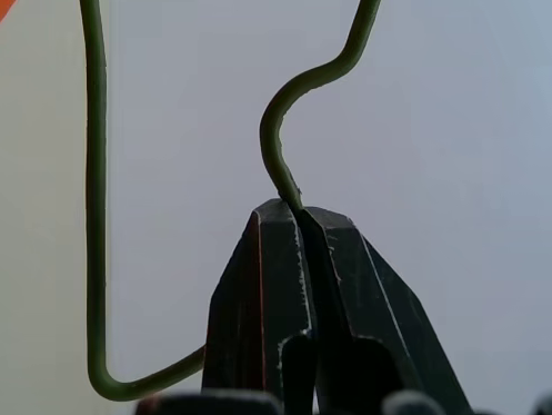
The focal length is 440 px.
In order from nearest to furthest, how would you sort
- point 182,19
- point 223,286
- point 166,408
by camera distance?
point 166,408
point 223,286
point 182,19

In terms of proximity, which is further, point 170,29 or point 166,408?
point 170,29

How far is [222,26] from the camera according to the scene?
59.1cm

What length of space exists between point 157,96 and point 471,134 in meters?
0.443

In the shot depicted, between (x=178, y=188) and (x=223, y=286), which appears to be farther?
(x=178, y=188)

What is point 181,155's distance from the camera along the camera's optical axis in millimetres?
603

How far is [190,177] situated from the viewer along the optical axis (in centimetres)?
60.6

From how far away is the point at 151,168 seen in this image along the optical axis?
60.1 centimetres

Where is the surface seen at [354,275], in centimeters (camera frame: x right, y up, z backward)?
(1.2, -1.0, -6.8)

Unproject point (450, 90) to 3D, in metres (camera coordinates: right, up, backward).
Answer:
(0.244, 0.164, -0.612)

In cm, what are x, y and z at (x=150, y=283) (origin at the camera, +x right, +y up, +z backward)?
(-17.6, -10.6, -61.3)

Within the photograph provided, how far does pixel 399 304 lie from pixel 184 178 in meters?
0.561

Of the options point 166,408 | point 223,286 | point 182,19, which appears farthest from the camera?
point 182,19

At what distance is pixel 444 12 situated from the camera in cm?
60.1

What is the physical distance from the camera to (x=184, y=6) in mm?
586

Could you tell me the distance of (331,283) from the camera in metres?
0.067

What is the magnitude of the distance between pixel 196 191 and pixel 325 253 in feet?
1.806

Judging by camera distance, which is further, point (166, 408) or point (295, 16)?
point (295, 16)

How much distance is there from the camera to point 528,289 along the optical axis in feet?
2.152

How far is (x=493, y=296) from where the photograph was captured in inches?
25.66

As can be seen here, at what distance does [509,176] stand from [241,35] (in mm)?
429

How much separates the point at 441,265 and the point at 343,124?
24.7 centimetres

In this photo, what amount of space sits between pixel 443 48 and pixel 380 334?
24.95 inches
